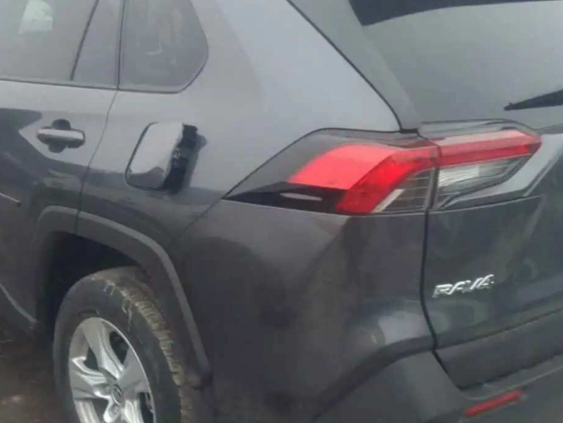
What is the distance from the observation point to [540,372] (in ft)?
7.30

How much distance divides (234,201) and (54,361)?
1178mm

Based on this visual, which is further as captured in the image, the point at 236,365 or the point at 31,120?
the point at 31,120

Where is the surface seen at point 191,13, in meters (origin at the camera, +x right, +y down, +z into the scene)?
(-0.27, -0.59, 2.40)

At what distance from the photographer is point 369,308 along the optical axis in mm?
1961

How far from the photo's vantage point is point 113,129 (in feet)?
8.20

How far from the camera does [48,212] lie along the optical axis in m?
2.70

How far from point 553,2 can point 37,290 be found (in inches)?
78.2

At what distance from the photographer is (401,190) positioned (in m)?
1.93

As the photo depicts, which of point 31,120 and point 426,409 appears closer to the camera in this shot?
point 426,409

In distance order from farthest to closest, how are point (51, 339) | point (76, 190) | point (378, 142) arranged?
1. point (51, 339)
2. point (76, 190)
3. point (378, 142)

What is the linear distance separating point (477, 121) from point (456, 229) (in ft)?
0.95

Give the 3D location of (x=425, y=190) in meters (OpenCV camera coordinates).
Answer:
(0.33, -0.05, 1.95)

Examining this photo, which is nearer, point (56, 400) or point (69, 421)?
point (69, 421)

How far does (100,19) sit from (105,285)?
0.92 m

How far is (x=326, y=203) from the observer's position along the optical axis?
1.96 meters

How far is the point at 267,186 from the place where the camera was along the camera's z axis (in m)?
2.04

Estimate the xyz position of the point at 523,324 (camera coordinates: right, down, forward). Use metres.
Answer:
(0.62, 0.29, 2.19)

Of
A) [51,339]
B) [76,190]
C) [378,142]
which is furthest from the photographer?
[51,339]

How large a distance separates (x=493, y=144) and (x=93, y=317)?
4.57ft

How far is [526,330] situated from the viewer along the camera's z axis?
2.19 metres

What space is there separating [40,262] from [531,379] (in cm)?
167

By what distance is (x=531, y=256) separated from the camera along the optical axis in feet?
7.10
